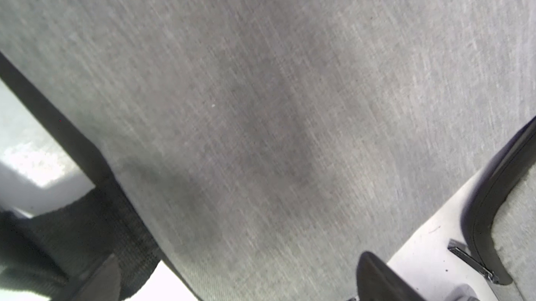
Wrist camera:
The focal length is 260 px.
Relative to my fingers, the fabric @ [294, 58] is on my right.
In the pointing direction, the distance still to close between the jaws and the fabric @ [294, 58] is 6 cm.
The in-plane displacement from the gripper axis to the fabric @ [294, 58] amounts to 2 cm to the right and 6 cm up.
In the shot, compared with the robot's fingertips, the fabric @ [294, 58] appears higher.
